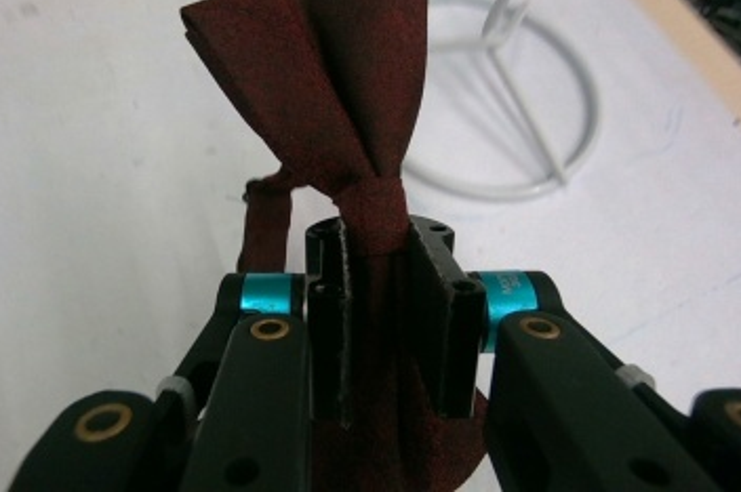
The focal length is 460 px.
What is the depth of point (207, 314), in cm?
18.2
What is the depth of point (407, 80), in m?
0.097
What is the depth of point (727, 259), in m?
0.218
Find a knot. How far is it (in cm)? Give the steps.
Location: (369, 202)
Endpoints: (365, 179), (380, 256)
Span in pixels = √((380 − 365)² + (256 − 179)²) = 78 px
Real span ≈ 1.7 cm
Depth = focal length × real span ÷ span in pixels = 460 × 1.7 ÷ 78 = 10.0 cm
